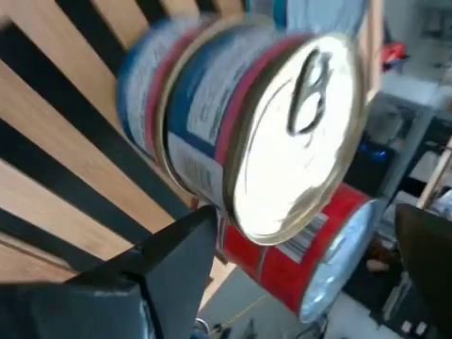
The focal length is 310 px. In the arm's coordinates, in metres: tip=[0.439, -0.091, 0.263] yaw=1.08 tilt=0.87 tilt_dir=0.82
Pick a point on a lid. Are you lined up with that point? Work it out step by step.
Lid: at (305, 126)
Going straight down, the gripper lands at: (266, 202)
Gap right in the image ≈ 0.022 m
Gap up in the image ≈ 0.024 m
Image right, in the arm's axes = (cos(yaw), sin(yaw)) = (cos(1.08), sin(1.08)) = (0.471, 0.882)
Image up, in the arm's axes = (-sin(yaw), cos(yaw)) = (-0.882, 0.471)
Move = gap right × image right + gap up × image up = 0.022 × (0.471, 0.882) + 0.024 × (-0.882, 0.471) = (-0.011, 0.031) m
New position = tip + move = (0.439, -0.091) + (-0.011, 0.031) = (0.428, -0.060) m
Distance to move = √((-0.011)² + 0.031²) = 0.033 m
Lined up (within 0.02 m)? 0.033 ≥ 0.02, so no
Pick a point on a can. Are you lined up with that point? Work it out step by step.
Can: at (257, 136)
Going straight down, the gripper lands at: (266, 202)
Gap right in the image ≈ -0.005 m
Gap up in the image ≈ 0.030 m
Image right, in the arm's axes = (cos(yaw), sin(yaw)) = (cos(1.08), sin(1.08)) = (0.471, 0.882)
Image up, in the arm's axes = (-sin(yaw), cos(yaw)) = (-0.882, 0.471)
Move = gap right × image right + gap up × image up = -0.005 × (0.471, 0.882) + 0.030 × (-0.882, 0.471) = (-0.029, 0.010) m
New position = tip + move = (0.439, -0.091) + (-0.029, 0.010) = (0.410, -0.081) m
Distance to move = √((-0.029)² + 0.010²) = 0.031 m
Lined up (within 0.02 m)? 0.031 ≥ 0.02, so no
